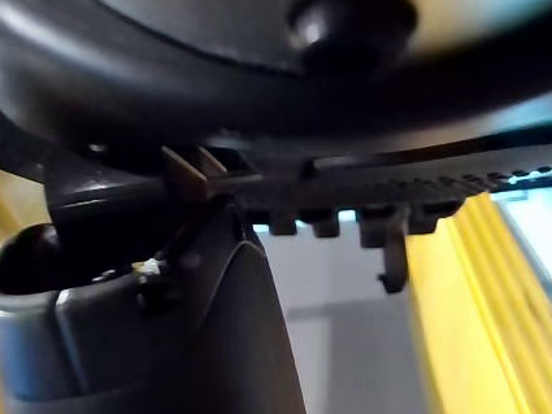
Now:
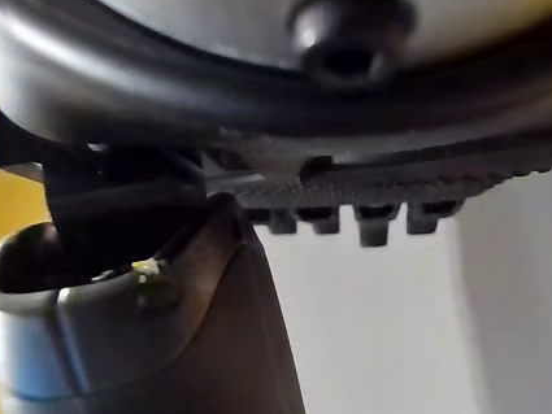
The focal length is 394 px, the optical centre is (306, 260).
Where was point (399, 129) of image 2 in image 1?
on the gripper
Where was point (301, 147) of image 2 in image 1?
on the gripper
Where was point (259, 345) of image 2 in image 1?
on the gripper
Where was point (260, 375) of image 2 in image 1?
on the gripper
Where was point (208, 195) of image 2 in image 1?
on the gripper
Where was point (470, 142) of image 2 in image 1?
on the gripper
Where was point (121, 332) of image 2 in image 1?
on the gripper
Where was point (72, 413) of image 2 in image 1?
on the gripper
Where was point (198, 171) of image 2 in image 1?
on the gripper
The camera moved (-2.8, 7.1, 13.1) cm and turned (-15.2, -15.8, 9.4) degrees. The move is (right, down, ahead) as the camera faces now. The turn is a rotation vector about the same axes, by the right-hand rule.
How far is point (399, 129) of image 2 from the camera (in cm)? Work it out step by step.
Same point in image 1: it moves with the camera, so can't triangulate
Depth by eye ≈ 5.7 cm
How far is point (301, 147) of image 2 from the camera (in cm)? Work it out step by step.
Same point in image 1: it moves with the camera, so can't triangulate
Depth by eye ≈ 6.0 cm
